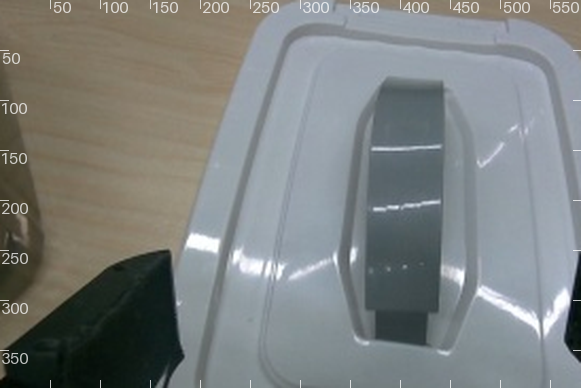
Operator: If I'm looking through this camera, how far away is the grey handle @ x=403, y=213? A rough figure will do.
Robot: 0.15m
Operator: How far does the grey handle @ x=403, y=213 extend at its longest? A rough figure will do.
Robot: 0.10m
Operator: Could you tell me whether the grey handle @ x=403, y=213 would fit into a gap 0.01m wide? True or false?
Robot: false
